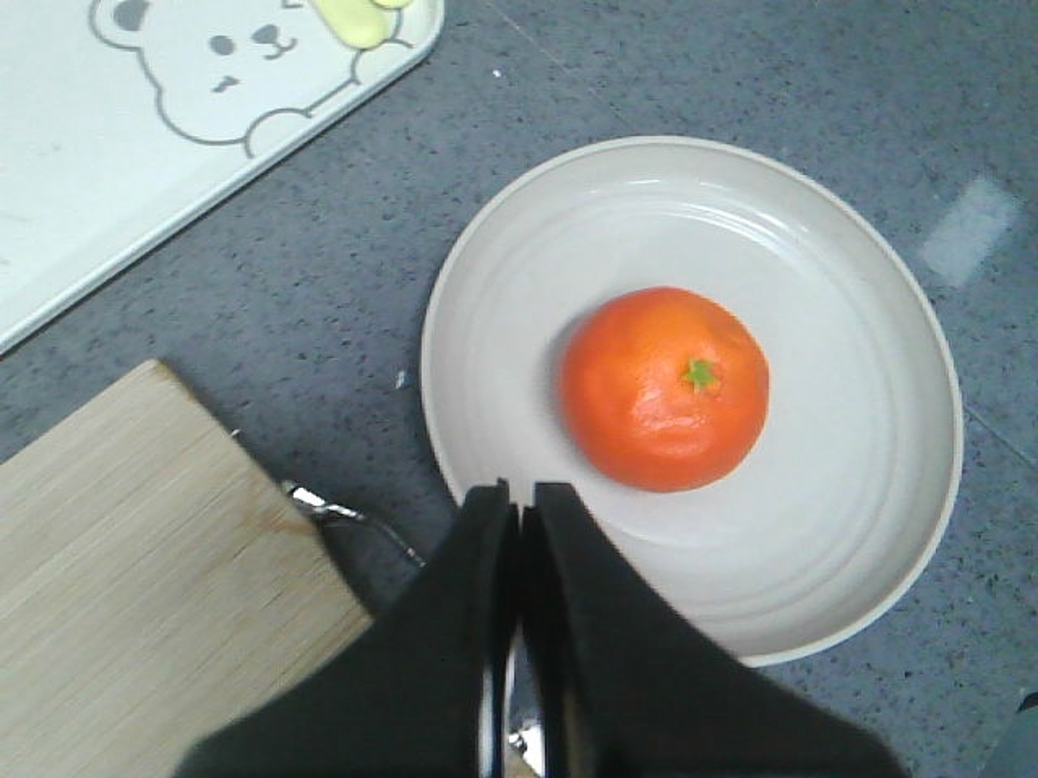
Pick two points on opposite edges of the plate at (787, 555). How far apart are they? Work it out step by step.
True span ≈ 20.2 cm
Edge pixels: (457, 240), (947, 516)
Apparent span = √((947 - 457)² + (516 - 240)²) = 562 px
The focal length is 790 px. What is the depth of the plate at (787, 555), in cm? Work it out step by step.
Depth = focal length · true span / apparent span = 790 · 20.2 / 562 = 28.4 cm
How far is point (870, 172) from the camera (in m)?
0.358
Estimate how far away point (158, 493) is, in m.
0.254
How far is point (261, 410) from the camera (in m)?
0.284
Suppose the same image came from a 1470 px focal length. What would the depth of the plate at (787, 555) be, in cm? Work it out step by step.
Depth = focal length · true span / apparent span = 1470 · 20.2 / 562 = 52.8 cm
